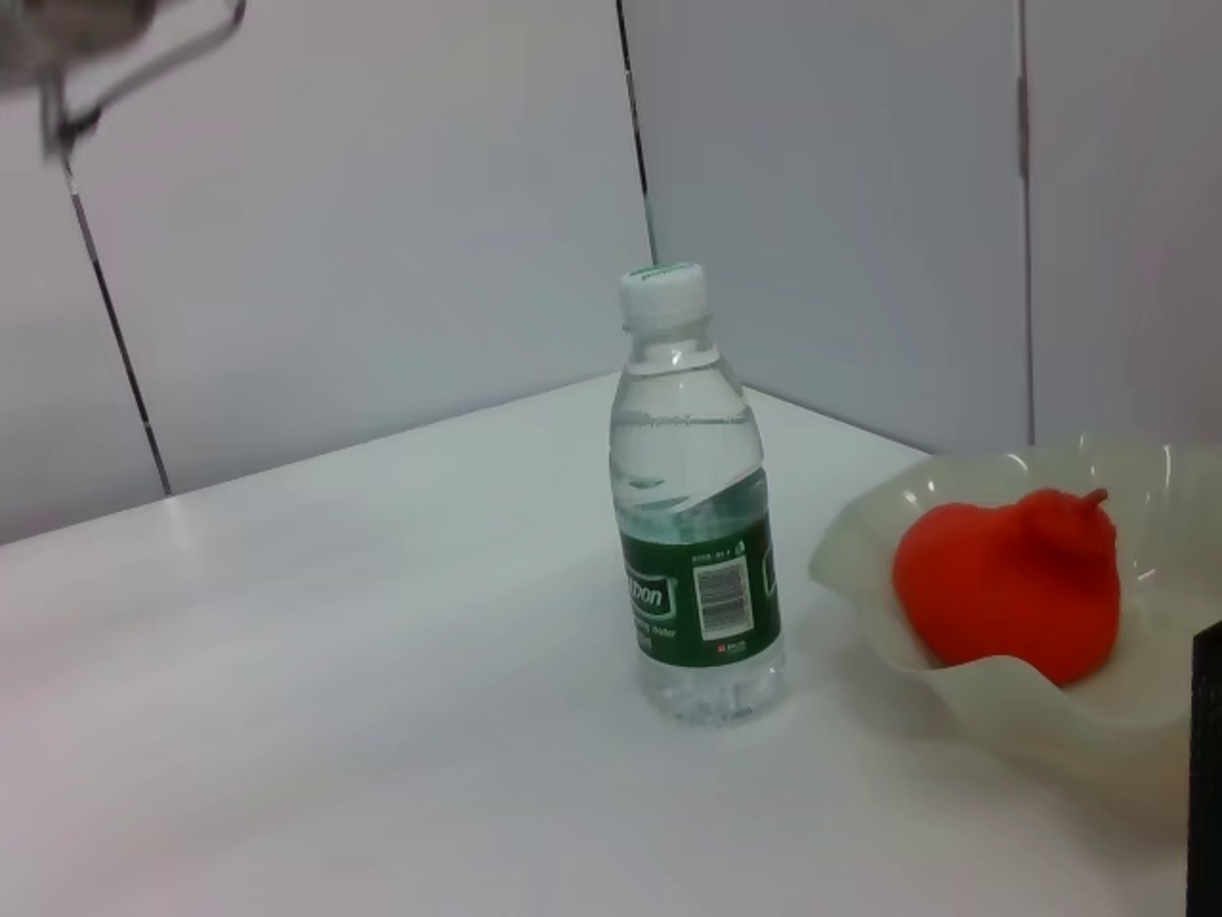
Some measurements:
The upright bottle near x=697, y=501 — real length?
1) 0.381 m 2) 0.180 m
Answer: 2
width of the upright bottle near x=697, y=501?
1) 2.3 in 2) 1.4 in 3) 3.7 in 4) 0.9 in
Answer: 1
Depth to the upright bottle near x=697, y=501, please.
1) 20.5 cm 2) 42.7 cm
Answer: 2
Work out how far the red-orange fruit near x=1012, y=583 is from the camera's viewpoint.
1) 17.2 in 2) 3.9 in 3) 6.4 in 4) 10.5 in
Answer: 1
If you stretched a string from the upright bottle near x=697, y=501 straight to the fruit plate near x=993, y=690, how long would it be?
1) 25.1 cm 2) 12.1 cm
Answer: 2
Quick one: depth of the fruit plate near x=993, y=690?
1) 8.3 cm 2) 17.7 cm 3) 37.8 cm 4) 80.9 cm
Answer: 3
